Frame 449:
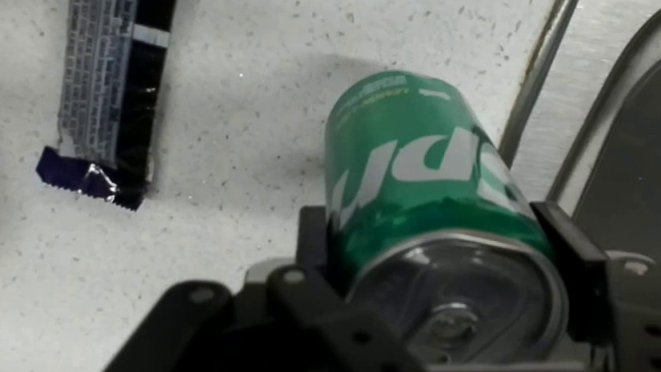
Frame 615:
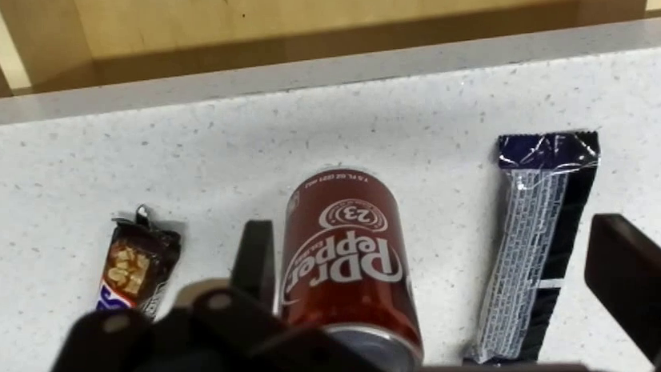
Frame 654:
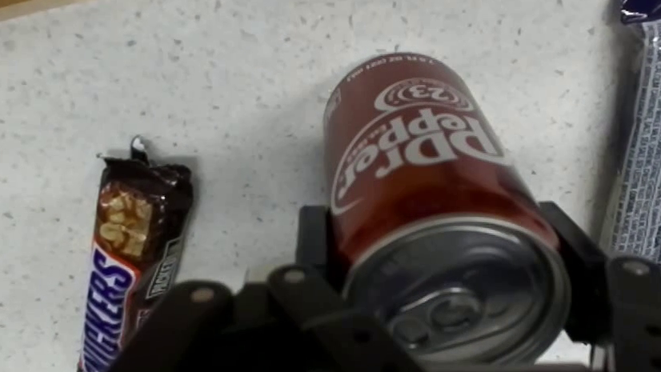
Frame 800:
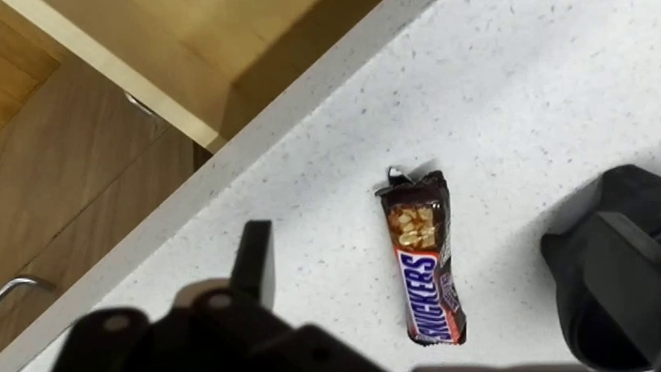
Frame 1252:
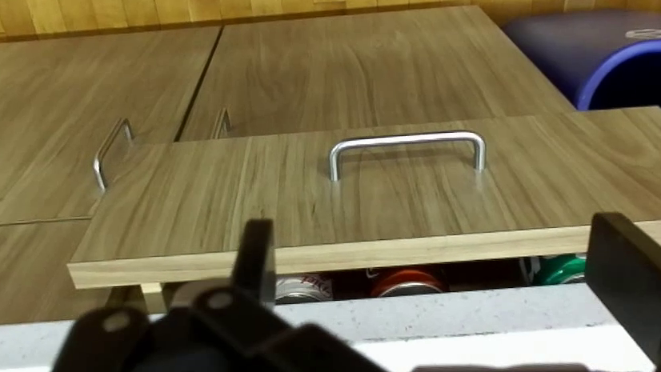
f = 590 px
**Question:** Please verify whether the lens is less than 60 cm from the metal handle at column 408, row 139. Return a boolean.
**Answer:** True

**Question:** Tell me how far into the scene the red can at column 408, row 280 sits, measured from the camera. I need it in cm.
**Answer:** 36.8

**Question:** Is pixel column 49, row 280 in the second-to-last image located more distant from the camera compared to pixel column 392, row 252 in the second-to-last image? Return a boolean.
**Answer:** True

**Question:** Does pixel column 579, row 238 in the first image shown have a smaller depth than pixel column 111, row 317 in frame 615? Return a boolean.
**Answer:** False

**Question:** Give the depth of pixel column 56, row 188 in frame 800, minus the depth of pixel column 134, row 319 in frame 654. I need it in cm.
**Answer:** 35.0

